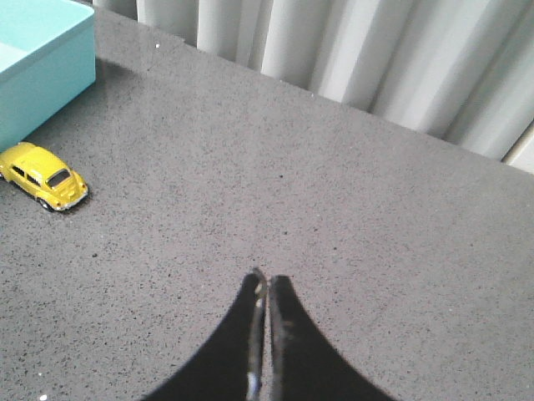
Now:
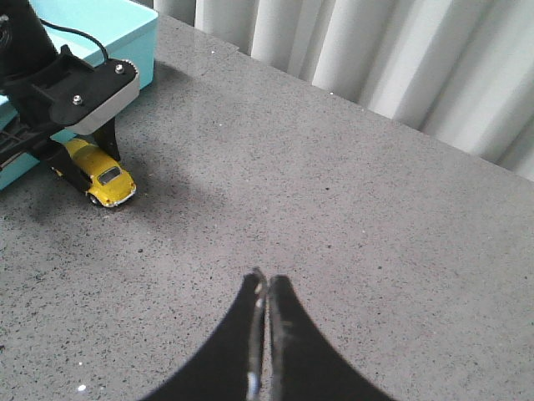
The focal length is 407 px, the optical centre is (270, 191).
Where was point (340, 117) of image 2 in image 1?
[291, 104]
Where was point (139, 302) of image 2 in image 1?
[97, 306]
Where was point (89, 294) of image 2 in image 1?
[44, 304]
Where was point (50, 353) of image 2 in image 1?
[8, 367]
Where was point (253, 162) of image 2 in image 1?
[206, 156]
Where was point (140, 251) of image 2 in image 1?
[94, 255]
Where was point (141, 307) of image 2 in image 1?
[99, 311]
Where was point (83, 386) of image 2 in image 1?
[45, 396]
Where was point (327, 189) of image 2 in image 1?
[281, 176]
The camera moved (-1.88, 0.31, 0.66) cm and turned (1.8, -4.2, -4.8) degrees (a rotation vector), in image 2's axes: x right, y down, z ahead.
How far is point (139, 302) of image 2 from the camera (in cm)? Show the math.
Same point in image 1: (97, 306)
Lens distortion: small
With the camera's turn undone = (97, 306) rotated by (-1.8, 4.2, 4.8) degrees = (121, 303)
Parallax in x = 121 - 139 = -18 px
Pixels from centre = 121 - 270 = -149 px
Depth = (focal length * move right - pixels from centre * move ahead) / parallax = (407 * (-1.88) - (-149) * 0.66) / (-18) = (-765.16 - (-98.34)) / (-18) = -666.82 / (-18) = 37.0 cm
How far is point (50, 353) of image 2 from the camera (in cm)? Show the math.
Same point in image 1: (8, 367)
Lens distortion: small
With the camera's turn undone = (8, 367) rotated by (-1.8, 4.2, 4.8) degrees = (32, 353)
Parallax in x = 32 - 50 = -18 px
Pixels from centre = 32 - 270 = -238 px
Depth = (focal length * move right - pixels from centre * move ahead) / parallax = (407 * (-1.88) - (-238) * 0.66) / (-18) = (-765.16 - (-157.08)) / (-18) = -608.08 / (-18) = 33.8 cm
